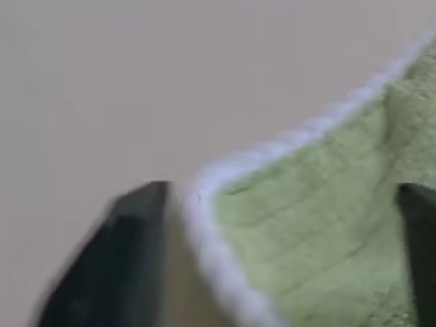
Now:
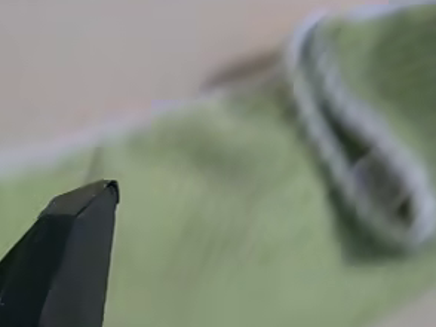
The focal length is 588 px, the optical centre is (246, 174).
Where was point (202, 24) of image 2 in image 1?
out of view
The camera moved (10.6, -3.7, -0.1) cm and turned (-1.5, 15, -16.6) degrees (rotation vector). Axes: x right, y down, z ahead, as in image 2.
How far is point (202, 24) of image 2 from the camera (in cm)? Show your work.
Same point in image 1: out of view, so can't triangulate
Depth ≈ 29.2 cm
